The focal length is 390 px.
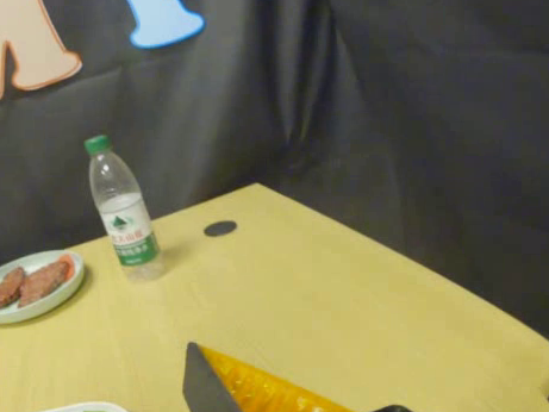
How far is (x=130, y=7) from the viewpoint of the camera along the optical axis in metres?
0.74

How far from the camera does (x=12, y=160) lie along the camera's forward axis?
0.69m

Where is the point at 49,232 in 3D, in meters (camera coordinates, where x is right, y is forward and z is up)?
(-0.498, 0.767, -0.073)

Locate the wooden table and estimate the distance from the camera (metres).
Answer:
(345, 306), 0.392 metres

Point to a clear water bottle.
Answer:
[123,212]

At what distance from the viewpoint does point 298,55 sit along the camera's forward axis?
88.4cm

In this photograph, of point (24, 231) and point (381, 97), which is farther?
point (381, 97)

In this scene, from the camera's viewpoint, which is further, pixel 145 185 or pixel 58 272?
pixel 145 185

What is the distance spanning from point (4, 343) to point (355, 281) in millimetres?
439

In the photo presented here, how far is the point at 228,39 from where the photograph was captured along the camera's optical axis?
81.6 centimetres

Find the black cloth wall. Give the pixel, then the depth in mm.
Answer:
[393,56], 855 mm

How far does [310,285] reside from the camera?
0.44m

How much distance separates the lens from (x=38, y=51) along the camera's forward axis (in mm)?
669

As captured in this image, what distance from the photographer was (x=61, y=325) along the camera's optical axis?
0.42m

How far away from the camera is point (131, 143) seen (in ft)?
2.64

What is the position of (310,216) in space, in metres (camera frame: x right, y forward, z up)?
(0.058, 0.624, -0.018)

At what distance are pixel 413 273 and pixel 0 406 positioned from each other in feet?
1.52

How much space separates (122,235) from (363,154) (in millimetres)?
729

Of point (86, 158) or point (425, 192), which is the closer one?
point (86, 158)

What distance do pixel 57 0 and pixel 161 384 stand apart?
2.871 feet
